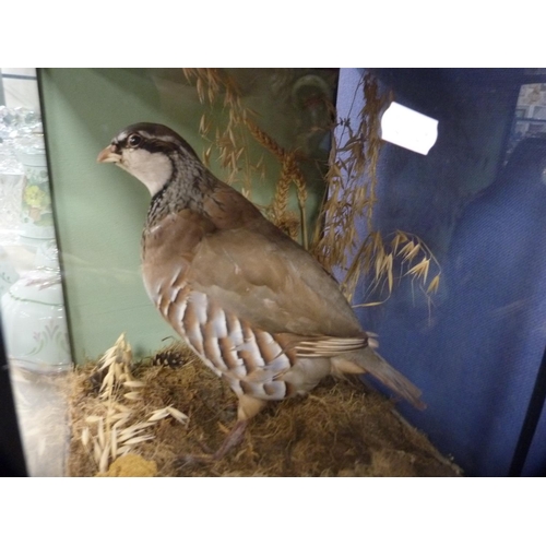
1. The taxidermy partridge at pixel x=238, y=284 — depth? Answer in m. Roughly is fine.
The depth is 0.49 m.
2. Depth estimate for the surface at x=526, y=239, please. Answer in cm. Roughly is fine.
The camera is 50 cm from the surface at x=526, y=239.
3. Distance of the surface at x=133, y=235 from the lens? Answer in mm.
That's 495 mm.
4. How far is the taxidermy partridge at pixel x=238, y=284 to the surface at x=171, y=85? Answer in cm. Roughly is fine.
Somewhere around 15 cm.
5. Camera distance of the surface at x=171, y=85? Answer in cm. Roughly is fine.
About 47 cm.
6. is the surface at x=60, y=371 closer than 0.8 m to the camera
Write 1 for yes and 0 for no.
1
